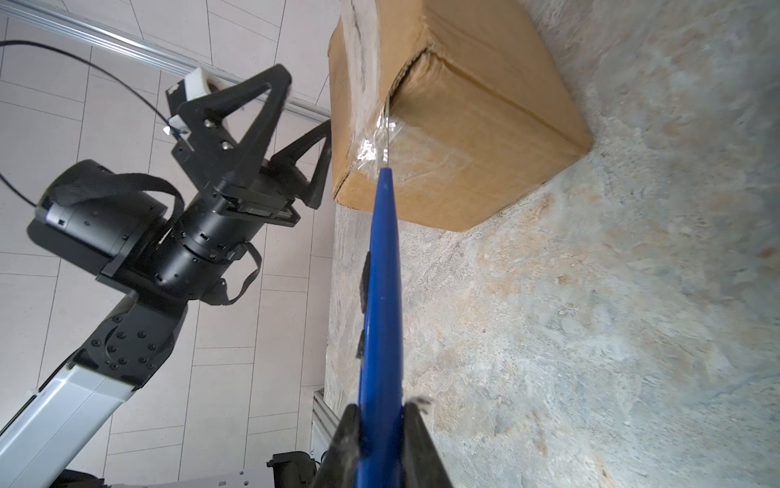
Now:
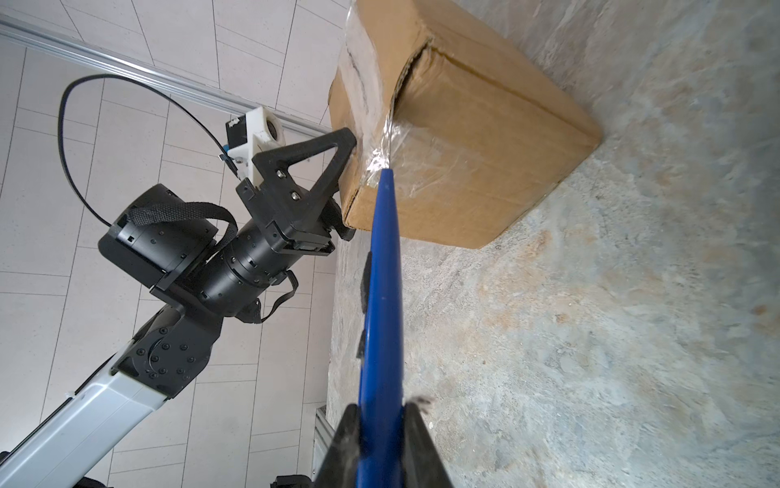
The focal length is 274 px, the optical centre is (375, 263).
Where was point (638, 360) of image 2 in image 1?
[641, 314]
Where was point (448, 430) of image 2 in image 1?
[448, 401]
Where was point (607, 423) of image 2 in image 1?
[609, 379]
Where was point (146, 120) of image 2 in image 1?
[136, 97]
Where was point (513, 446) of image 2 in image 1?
[513, 410]
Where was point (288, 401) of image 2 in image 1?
[285, 384]
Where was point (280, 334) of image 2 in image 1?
[276, 318]
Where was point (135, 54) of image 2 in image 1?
[122, 26]
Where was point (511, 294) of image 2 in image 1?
[512, 260]
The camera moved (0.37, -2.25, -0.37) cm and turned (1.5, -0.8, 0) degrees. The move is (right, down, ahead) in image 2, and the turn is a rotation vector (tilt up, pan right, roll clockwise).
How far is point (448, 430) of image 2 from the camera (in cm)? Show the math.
Same point in image 1: (448, 401)
Lens distortion: small, but non-square pixels can throw off triangulation
Estimated depth ≈ 30.7 cm
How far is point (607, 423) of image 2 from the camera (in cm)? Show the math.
Same point in image 1: (609, 379)
Lens distortion: small, but non-square pixels can throw off triangulation
Estimated depth ≈ 18.1 cm
